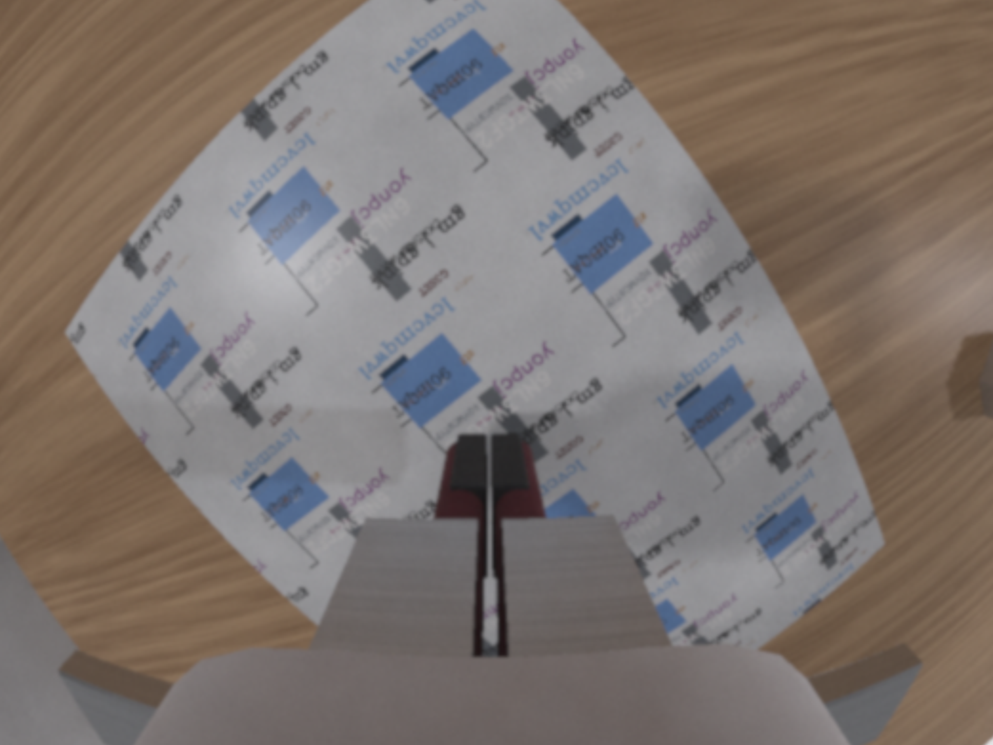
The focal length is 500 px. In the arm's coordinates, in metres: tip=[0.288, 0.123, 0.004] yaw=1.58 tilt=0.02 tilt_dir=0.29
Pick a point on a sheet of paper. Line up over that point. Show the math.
Sheet of paper: at (471, 298)
Where the gripper would land: (488, 446)
Gap right in the picture ≈ -0.005 m
Gap up in the picture ≈ 0.047 m
Picture right, in the arm's axes = (cos(yaw), sin(yaw)) = (cos(1.58), sin(1.58)) = (-0.009, 1.000)
Picture up, in the arm's axes = (-sin(yaw), cos(yaw)) = (-1.000, -0.009)
Move = gap right × picture right + gap up × picture up = -0.005 × (-0.009, 1.000) + 0.047 × (-1.000, -0.009) = (-0.047, -0.005) m
Goal = tip + move = (0.288, 0.123) + (-0.047, -0.005) = (0.241, 0.118) m
Length of the move = √((-0.047)² + (-0.005)²) = 0.047 m
Lined up already (within 0.02 m)? 0.047 ≥ 0.02, so no
